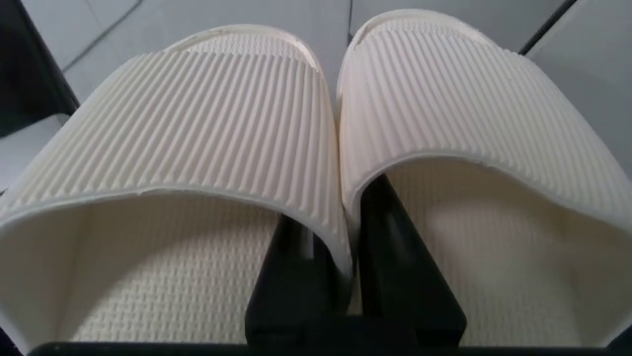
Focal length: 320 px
the spot at pixel (290,21) depth from viewpoint:
462 mm
